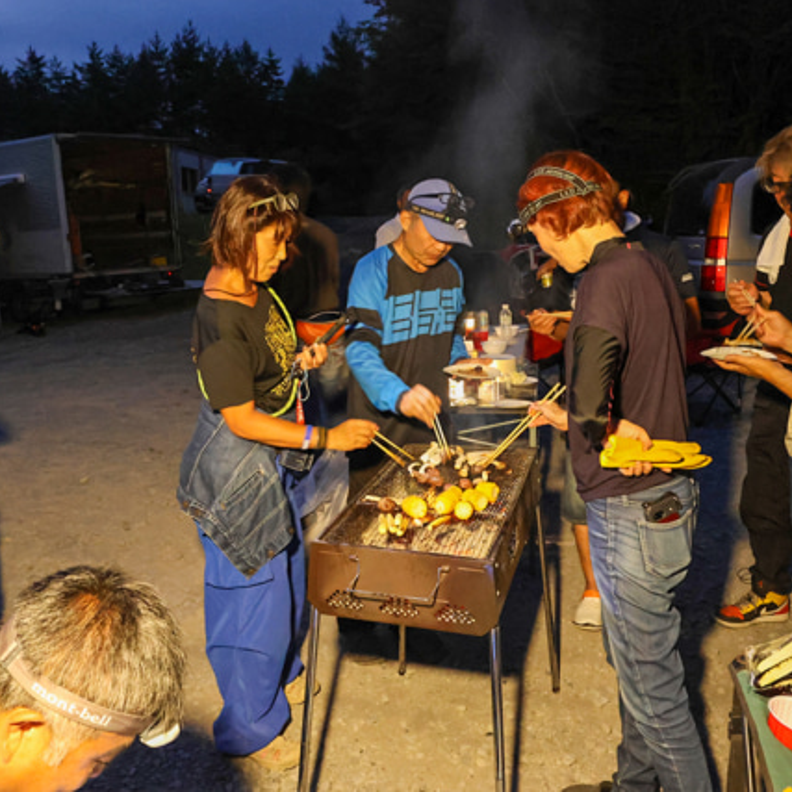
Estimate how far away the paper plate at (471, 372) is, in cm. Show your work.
Edge pixels: (443, 371), (500, 372)
True size ≈ 28.7 cm
Size in pixels = √((500 − 443)² + (372 − 371)²) = 57 px
Focal length ≈ 760 px
Distance from the camera = focal length × true size ÷ size in pixels = 760 × 28.7 ÷ 57 = 382.7 cm
